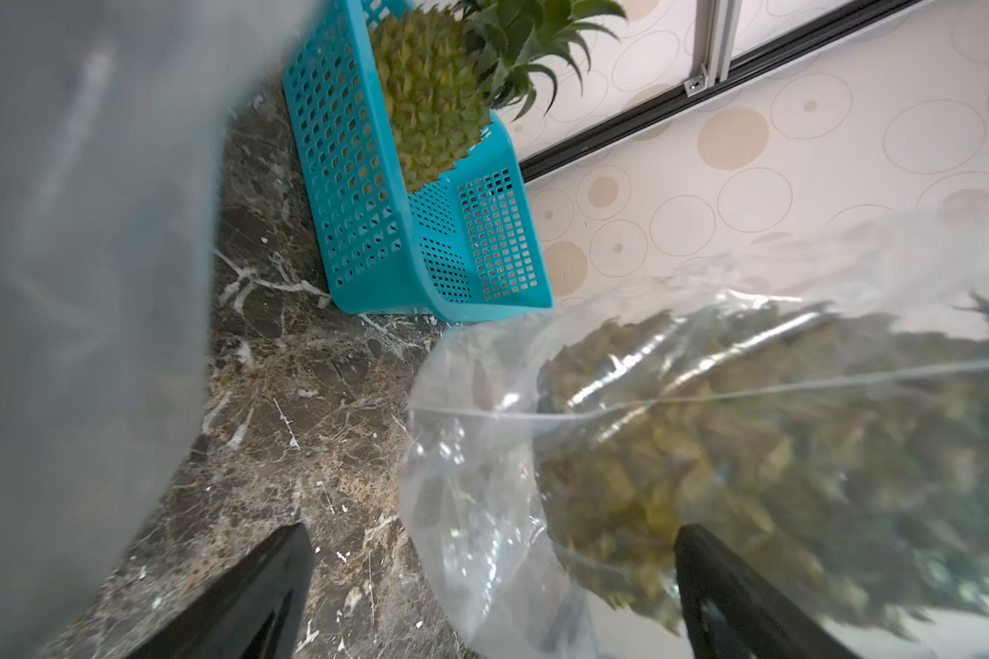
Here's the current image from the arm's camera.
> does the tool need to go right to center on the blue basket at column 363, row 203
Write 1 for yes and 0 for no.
0
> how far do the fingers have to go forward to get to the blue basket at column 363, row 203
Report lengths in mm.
198
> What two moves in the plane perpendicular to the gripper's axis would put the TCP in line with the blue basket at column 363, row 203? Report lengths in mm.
left: 83; up: 48
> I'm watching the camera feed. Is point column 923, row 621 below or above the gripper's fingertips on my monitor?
below
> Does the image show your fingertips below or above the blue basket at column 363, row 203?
below
